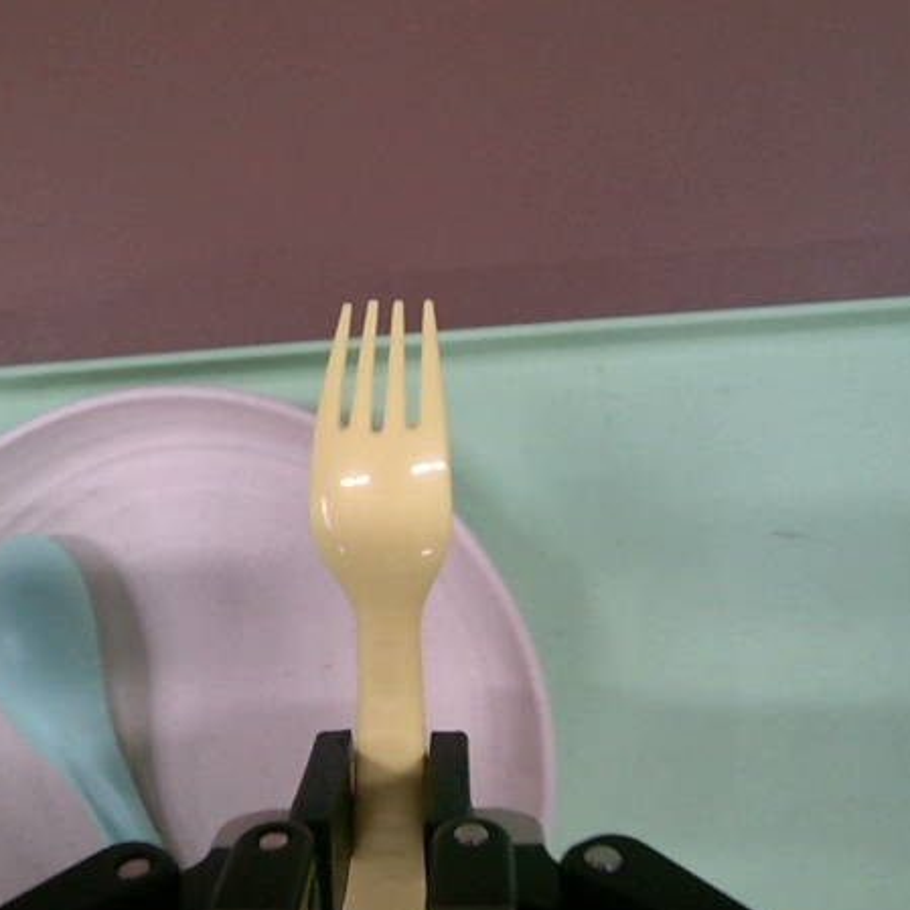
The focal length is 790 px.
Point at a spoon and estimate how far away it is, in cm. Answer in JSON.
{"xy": [35, 619], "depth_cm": 21.0}
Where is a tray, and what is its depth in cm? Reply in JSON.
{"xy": [783, 536], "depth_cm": 21.6}
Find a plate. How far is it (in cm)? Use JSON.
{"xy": [175, 487], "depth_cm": 22.4}
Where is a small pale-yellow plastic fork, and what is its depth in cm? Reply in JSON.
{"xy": [382, 481], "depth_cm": 15.6}
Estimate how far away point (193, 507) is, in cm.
22.4
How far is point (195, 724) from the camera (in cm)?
22.4
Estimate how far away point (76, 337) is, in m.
0.235
